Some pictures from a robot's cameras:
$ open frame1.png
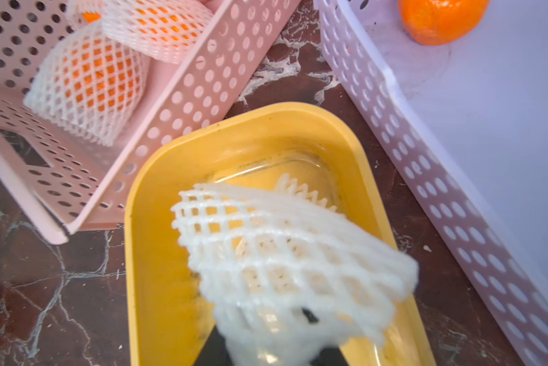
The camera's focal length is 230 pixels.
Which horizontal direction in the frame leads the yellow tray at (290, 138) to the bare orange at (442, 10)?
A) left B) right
B
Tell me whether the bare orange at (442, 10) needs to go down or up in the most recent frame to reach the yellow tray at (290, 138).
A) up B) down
B
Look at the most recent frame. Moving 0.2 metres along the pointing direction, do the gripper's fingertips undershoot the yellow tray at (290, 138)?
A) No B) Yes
A
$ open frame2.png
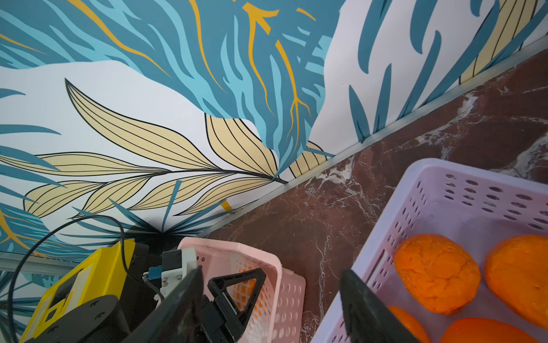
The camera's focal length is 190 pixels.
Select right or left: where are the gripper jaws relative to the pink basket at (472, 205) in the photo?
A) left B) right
A
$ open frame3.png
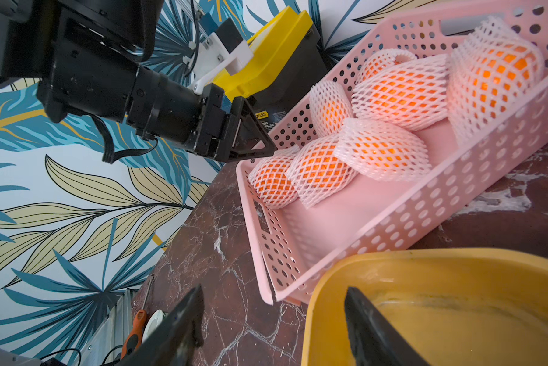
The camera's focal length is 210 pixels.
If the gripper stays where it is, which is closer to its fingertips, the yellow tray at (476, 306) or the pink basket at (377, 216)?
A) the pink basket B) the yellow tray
A
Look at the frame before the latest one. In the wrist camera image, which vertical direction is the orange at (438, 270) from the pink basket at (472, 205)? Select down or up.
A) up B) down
B
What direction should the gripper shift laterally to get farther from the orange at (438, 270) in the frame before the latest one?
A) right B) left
B
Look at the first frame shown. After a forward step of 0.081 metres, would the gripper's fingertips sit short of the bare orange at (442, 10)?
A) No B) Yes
B
